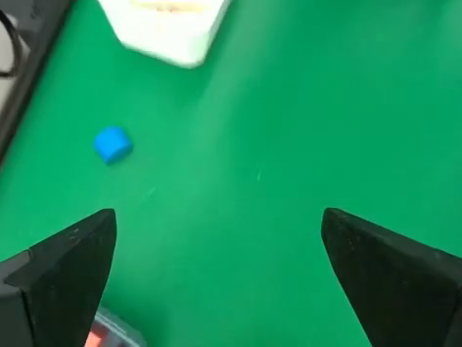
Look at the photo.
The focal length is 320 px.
Operator: After a 40 cm push forward along its pointing axis, is the end effector still shy of the blue block?
Robot: Nope.
Operator: Relative to the hand, does the blue block fall on the left or right?
Robot: Left.
